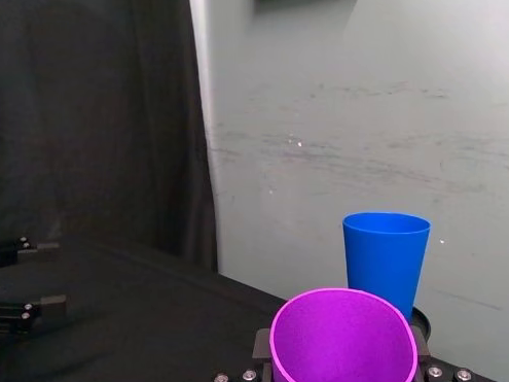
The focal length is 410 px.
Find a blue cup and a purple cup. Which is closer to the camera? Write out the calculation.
Blue cup: at (386, 261), depth ~ 27.5 cm
Purple cup: at (338, 362), depth ~ 17.2 cm
Depths: 17.2 < 27.5
Closer: purple cup
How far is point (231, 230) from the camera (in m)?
1.07
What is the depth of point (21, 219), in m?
0.77
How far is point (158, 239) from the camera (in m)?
0.98
